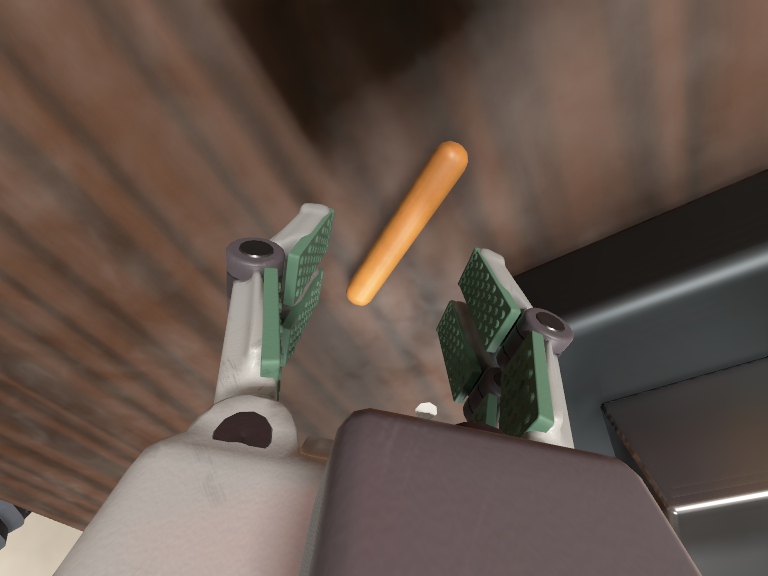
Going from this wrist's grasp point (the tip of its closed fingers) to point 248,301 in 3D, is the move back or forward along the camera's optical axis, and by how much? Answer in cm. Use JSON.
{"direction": "back", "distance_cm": 6.0}

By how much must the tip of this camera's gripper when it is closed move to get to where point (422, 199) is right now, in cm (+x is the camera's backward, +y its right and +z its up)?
(-2.2, 1.7, 4.7)

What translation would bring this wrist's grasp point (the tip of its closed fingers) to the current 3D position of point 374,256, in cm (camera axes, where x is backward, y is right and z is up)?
(-4.2, -0.8, 2.0)

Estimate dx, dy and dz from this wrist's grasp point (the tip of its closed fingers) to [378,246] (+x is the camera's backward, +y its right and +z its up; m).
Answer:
(-0.040, -0.006, 0.026)

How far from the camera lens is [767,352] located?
153mm

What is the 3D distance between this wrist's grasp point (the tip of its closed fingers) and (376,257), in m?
0.05

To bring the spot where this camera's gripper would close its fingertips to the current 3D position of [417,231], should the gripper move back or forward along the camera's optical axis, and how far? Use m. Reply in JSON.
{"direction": "forward", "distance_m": 0.033}

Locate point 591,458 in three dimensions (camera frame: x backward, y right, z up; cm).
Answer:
(-3.1, 2.1, -1.7)

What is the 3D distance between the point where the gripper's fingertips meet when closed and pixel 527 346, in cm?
6.2

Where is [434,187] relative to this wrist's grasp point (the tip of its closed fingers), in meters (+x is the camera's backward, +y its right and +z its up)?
(-0.018, 0.022, 0.052)

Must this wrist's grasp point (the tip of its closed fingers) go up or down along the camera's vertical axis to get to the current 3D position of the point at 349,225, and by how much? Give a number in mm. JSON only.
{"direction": "up", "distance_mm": 39}

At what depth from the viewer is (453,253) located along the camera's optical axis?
0.19 m

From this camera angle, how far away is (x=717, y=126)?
0.501 feet

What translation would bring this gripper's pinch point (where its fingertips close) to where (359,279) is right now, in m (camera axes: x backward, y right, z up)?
(-0.051, -0.018, 0.007)

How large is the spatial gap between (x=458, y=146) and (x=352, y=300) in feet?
0.34

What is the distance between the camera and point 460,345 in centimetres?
13.0

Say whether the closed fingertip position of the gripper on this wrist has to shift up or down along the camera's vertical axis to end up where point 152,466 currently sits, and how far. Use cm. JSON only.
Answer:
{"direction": "down", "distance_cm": 2.0}

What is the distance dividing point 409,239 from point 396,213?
0.052 ft

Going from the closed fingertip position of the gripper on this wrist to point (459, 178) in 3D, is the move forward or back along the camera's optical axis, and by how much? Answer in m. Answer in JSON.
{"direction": "forward", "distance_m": 0.033}

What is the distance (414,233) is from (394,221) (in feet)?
0.04
